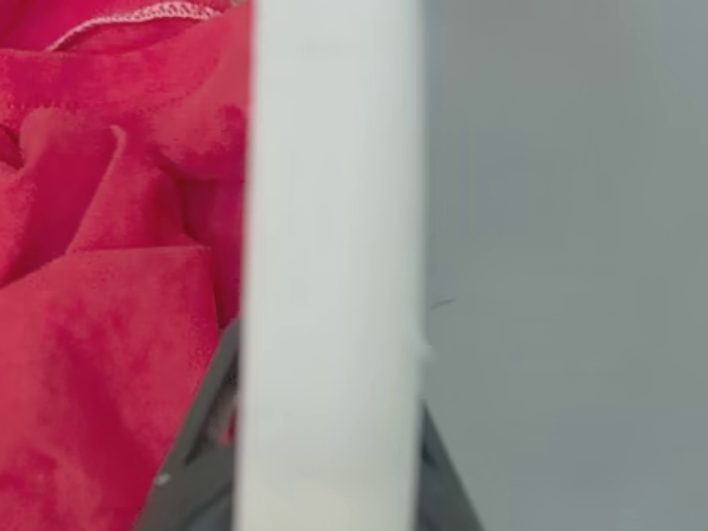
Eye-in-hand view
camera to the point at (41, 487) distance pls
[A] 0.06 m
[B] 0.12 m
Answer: [B] 0.12 m
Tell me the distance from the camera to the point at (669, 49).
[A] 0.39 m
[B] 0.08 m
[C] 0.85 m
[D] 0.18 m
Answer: [D] 0.18 m
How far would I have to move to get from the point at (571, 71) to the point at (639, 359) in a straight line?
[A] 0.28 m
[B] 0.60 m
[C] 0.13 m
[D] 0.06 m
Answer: [D] 0.06 m
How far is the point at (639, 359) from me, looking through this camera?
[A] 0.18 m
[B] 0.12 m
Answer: [A] 0.18 m
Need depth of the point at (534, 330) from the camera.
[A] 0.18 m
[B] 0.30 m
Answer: [A] 0.18 m
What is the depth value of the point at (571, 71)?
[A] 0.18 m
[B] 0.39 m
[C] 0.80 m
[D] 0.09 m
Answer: [A] 0.18 m
